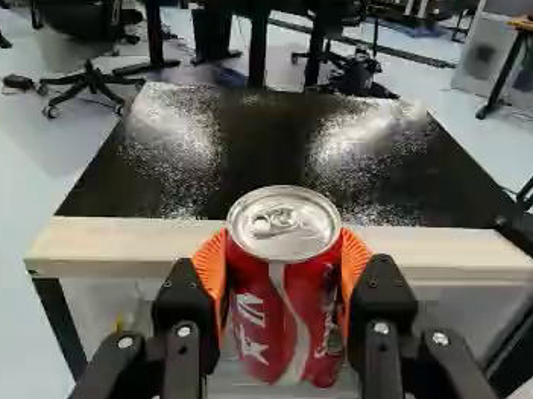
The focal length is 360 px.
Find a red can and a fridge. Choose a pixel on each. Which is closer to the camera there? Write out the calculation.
Red can: pixel (284, 305), depth ~ 17.6 cm
Fridge: pixel (255, 144), depth ~ 44.4 cm
Comparison: 17.6 < 44.4
Answer: red can
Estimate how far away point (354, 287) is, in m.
0.14
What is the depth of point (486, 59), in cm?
315.1
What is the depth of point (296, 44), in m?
4.03
